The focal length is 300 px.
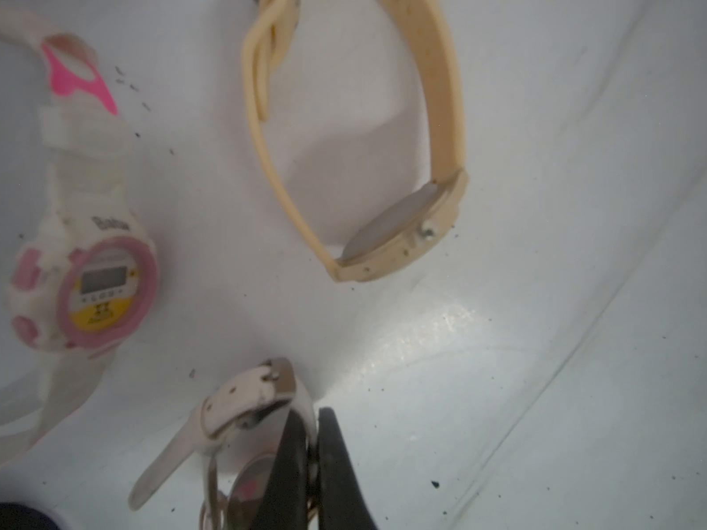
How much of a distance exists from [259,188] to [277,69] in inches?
1.16

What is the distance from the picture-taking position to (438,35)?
0.069 m

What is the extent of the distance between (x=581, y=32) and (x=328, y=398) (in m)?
0.127

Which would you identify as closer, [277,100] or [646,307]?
[277,100]

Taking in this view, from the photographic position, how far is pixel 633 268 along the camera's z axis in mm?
112

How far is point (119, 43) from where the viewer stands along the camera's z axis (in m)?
0.068

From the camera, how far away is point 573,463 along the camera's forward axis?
0.131 m

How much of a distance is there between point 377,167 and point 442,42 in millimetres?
30

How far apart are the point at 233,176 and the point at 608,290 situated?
5.07 inches

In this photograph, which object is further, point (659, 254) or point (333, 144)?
point (659, 254)

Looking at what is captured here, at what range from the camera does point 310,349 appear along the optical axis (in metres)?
0.098

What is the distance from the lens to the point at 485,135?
0.296ft

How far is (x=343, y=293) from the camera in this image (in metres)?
0.095

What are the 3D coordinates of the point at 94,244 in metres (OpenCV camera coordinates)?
(-0.059, -0.004, 0.061)

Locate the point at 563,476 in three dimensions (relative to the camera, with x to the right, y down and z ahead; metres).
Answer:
(0.084, 0.080, 0.132)

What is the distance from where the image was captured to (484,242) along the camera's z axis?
9.9 cm

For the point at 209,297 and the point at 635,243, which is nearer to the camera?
the point at 209,297

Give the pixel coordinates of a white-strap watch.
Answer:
(230, 407)
